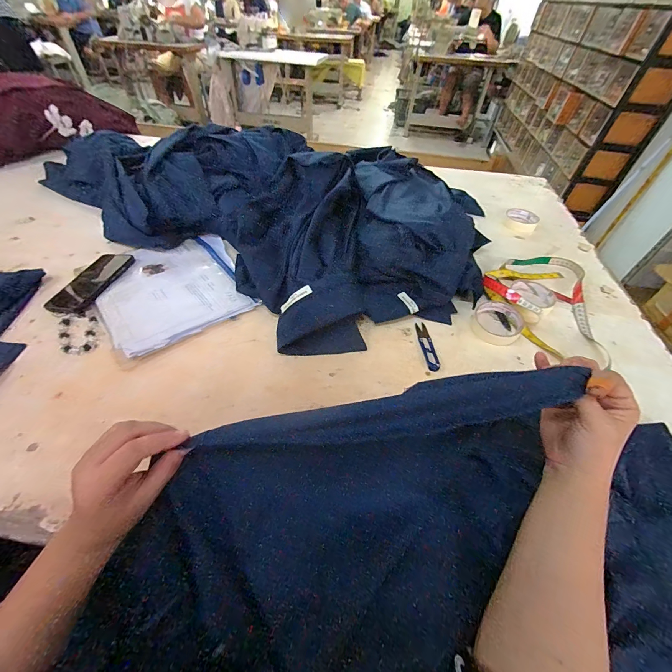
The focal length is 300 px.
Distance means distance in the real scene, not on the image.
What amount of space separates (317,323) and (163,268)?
0.36m

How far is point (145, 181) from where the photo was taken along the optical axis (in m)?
0.62

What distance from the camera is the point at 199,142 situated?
27.91 inches

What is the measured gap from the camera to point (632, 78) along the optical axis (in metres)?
1.44

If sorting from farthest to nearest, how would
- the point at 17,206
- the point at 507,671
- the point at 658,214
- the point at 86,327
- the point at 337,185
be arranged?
1. the point at 658,214
2. the point at 17,206
3. the point at 337,185
4. the point at 86,327
5. the point at 507,671

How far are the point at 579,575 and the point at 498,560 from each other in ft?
0.21

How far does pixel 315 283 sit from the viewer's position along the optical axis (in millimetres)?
519

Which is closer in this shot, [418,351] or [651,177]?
[418,351]

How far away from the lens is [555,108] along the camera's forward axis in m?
1.95

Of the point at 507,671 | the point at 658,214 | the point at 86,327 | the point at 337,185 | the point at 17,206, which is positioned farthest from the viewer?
the point at 658,214

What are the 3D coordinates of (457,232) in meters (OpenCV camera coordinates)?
(0.242, -0.206, 0.604)

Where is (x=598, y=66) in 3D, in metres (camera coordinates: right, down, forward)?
(1.441, -1.474, 1.661)

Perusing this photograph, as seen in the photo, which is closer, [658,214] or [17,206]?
[17,206]

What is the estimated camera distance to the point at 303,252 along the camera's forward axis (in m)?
0.56

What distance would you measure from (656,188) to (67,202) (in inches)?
93.08

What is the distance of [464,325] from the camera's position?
1.813 feet

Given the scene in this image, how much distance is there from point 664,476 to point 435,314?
14.27 inches

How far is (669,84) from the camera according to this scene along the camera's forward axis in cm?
137.4

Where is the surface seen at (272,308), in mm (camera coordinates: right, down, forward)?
(-112, -49, 539)

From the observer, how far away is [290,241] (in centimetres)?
57.4

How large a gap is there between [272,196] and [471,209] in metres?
0.56

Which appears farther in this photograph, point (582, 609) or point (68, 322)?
point (68, 322)

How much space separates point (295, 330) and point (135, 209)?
464 millimetres
